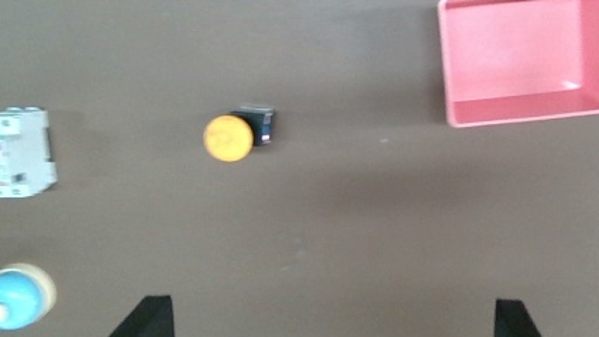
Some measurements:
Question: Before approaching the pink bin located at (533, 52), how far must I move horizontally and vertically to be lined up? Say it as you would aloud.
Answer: Sixteen centimetres to the right, eight centimetres up.

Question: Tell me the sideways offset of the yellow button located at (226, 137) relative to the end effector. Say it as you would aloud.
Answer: Ten centimetres to the left.

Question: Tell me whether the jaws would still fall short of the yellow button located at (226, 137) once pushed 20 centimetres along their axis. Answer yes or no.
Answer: Yes.

